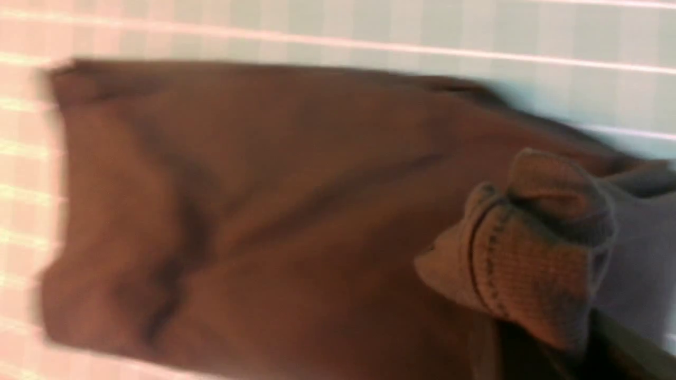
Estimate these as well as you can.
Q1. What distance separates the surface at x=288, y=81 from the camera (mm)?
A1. 362 mm.

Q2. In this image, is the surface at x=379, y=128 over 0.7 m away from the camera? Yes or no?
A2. no

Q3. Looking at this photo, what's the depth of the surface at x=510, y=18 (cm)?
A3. I'd say 32.1 cm.

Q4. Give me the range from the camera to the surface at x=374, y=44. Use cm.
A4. 35.0 cm.

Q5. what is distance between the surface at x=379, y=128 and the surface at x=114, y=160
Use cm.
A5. Just about 22.4 cm.

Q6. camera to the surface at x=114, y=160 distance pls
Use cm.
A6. Depth: 39.9 cm.

